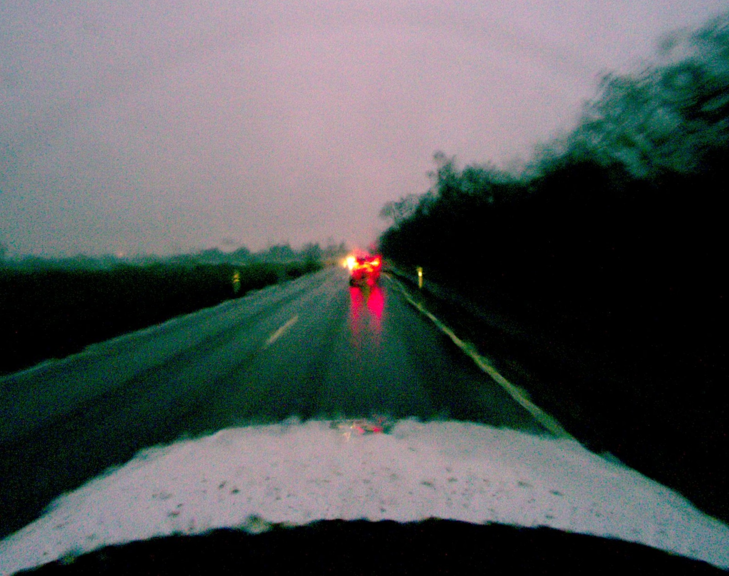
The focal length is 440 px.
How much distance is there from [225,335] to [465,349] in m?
4.83

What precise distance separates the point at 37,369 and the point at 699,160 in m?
13.9

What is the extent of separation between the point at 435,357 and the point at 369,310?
17.5 meters

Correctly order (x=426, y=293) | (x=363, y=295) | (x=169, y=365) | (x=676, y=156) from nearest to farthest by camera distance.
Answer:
(x=169, y=365)
(x=676, y=156)
(x=426, y=293)
(x=363, y=295)

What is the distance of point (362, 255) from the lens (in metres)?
24.0

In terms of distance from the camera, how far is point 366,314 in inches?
941

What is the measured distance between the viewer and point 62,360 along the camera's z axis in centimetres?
747

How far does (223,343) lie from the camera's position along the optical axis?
8134mm

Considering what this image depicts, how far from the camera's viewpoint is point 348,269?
23.9 metres

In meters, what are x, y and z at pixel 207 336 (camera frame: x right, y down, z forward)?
(-3.18, 0.97, 8.91)

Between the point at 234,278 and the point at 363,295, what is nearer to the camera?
the point at 234,278

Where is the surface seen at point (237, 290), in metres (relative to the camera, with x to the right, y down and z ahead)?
(-6.04, 0.13, 20.76)

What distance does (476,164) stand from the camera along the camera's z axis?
32.4 m

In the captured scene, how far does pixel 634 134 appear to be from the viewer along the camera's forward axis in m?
11.2

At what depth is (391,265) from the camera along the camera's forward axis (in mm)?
23957

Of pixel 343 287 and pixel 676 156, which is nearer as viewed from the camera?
pixel 676 156

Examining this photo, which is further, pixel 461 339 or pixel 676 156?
pixel 676 156

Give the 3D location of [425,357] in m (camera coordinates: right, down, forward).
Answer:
(0.90, 1.01, 6.59)

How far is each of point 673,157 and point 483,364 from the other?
28.1ft

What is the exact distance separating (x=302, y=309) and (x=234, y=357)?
4.66 meters

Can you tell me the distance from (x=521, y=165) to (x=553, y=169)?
239 cm

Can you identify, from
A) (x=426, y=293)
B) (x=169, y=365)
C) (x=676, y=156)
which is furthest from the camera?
(x=426, y=293)

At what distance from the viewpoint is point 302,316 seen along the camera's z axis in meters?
11.3
